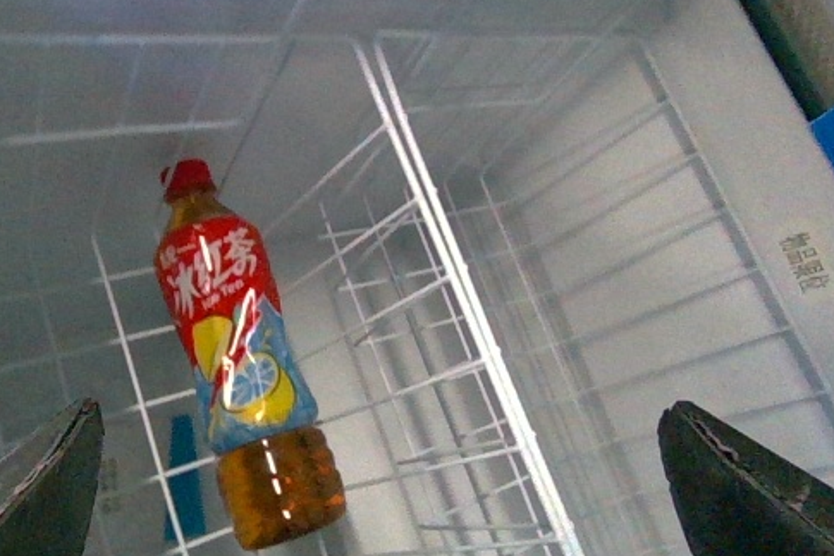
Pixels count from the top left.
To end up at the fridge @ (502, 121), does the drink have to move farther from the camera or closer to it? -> Farther.
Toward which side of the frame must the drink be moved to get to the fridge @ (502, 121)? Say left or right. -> Right.
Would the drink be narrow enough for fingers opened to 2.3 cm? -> No.
